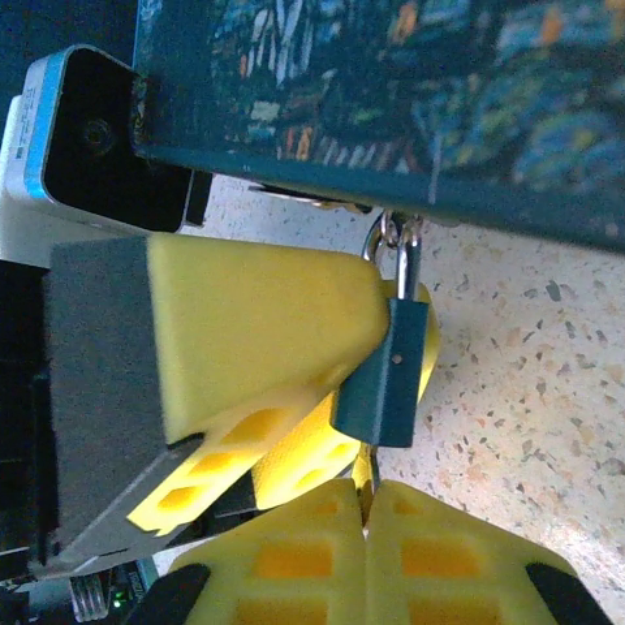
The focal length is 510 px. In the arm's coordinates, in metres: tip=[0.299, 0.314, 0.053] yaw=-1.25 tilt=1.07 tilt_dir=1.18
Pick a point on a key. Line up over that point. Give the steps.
Key: pixel (367, 473)
Where the gripper would land: (518, 480)
Gap right in the image ≈ 0.001 m
Gap up in the image ≈ 0.006 m
Image right, in the arm's axes = (cos(yaw), sin(yaw)) = (cos(-1.25), sin(-1.25)) = (0.315, -0.949)
Image up, in the arm's axes = (-sin(yaw), cos(yaw)) = (0.949, 0.315)
Move = gap right · image right + gap up · image up = 0.001 · (0.315, -0.949) + 0.006 · (0.949, 0.315) = (0.006, 0.001) m
New position = tip + move = (0.299, 0.314) + (0.006, 0.001) = (0.305, 0.315) m
Length of the move = √(0.006² + 0.001²) = 0.006 m
Lined up to begin with (within 0.02 m)? 0.006 < 0.02, so yes
